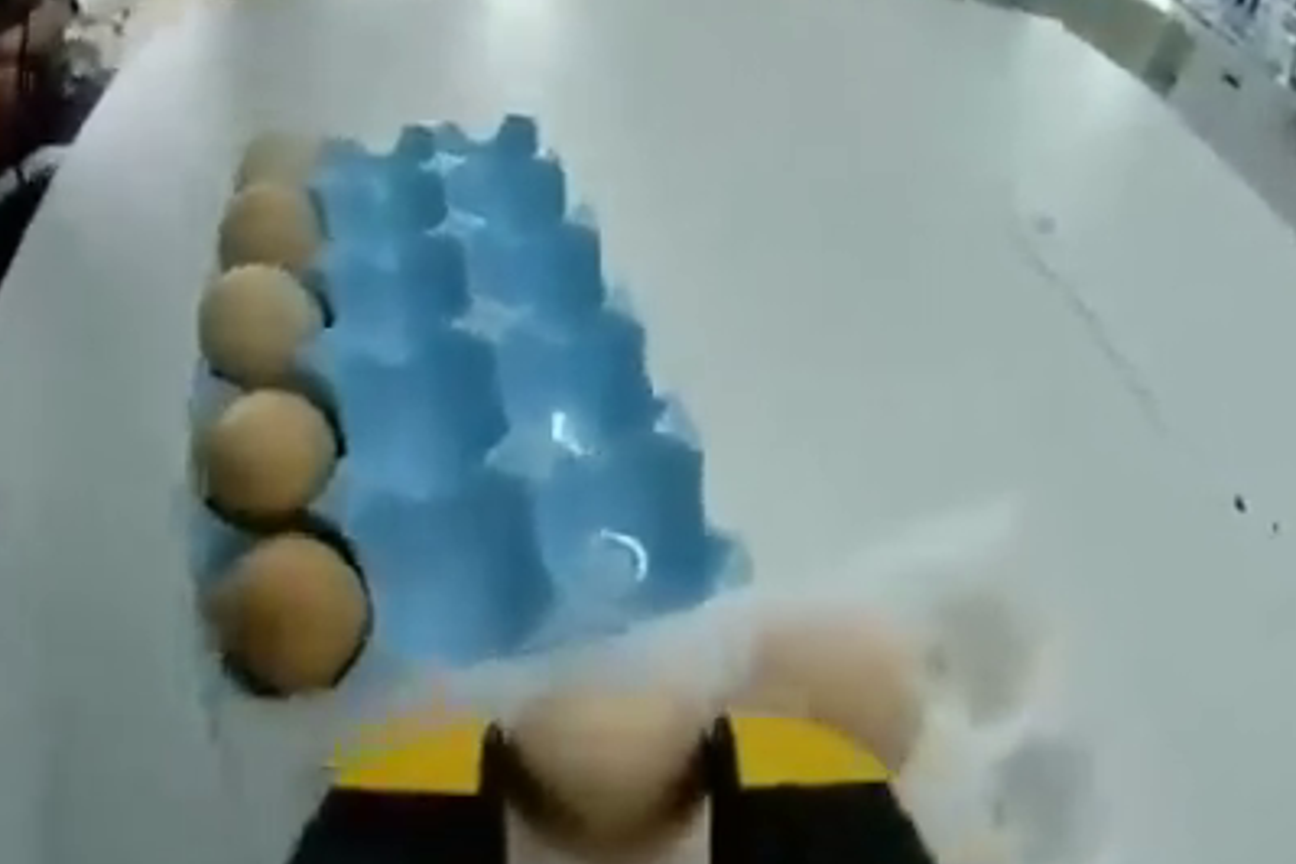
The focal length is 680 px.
Would tapping the tan egg seen at (258, 313) from the left move it closer to the middle of the image? yes
To fill a windowsill from end to end, which would you need a greater number of, the blue egg tray seen at (511, 495) or the tan egg seen at (258, 313)? the tan egg
With a close-up lens at one fixed working distance, which of the blue egg tray seen at (511, 495) or the brown egg seen at (287, 605) would take more scanning to image completely? the blue egg tray
